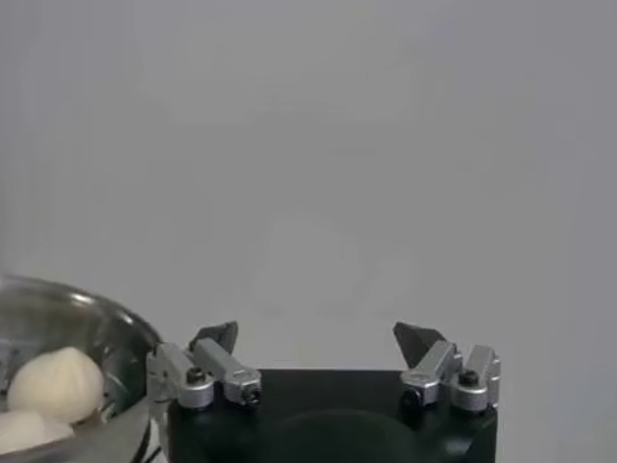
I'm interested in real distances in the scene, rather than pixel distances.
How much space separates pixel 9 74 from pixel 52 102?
0.20m

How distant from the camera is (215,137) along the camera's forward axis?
607 millimetres

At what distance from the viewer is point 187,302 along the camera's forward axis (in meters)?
0.61

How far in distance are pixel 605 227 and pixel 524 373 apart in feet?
0.50

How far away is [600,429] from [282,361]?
330 millimetres

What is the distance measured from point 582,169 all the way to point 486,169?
8.1 cm

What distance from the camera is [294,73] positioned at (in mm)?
542

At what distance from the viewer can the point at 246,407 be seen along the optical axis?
14.0 centimetres

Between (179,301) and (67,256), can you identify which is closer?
(179,301)

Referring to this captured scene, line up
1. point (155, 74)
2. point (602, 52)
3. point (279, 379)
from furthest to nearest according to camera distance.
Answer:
point (155, 74) → point (602, 52) → point (279, 379)

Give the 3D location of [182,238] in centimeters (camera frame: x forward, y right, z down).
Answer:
(62.6, -19.3, 1.1)

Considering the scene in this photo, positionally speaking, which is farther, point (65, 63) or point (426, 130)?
point (65, 63)

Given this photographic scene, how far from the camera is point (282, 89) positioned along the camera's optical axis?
0.55m

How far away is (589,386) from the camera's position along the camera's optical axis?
0.36 meters

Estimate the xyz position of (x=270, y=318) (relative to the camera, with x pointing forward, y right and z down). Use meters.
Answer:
(0.536, -0.050, 0.114)

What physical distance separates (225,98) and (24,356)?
411mm

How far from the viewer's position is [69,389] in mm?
347

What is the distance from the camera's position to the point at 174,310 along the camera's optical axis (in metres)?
0.62

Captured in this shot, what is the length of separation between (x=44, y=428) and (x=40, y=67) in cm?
85.7

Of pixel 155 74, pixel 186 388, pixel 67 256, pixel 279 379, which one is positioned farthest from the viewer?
pixel 67 256

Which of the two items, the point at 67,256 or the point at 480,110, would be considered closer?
the point at 480,110

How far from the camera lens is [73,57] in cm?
80.8

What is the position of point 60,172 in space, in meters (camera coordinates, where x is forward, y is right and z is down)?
(0.802, -0.493, -0.116)
